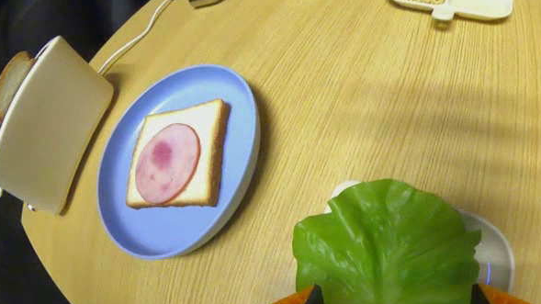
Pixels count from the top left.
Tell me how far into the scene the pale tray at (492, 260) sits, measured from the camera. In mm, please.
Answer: 141
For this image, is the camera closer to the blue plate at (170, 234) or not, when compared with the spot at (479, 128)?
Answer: No.
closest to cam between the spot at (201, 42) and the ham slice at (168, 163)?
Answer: ham slice at (168, 163)
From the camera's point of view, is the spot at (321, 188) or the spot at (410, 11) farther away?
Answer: spot at (410, 11)
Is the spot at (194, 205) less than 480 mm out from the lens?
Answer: Yes.
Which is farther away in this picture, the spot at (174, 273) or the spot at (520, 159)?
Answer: spot at (174, 273)
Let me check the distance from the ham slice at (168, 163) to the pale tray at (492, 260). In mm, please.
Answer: 279
